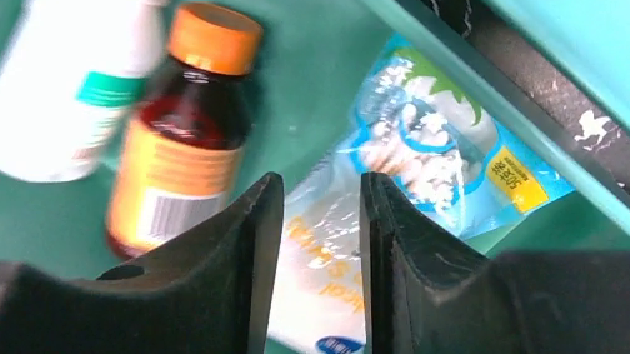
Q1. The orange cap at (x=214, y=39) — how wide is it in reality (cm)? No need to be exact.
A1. Somewhere near 3 centimetres.

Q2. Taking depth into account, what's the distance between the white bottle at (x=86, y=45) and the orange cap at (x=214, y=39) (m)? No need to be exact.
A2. Approximately 0.04 metres.

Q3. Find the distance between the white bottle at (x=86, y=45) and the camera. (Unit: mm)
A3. Depth: 159 millimetres.

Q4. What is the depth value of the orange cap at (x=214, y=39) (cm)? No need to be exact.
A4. The camera is 16 centimetres from the orange cap at (x=214, y=39).

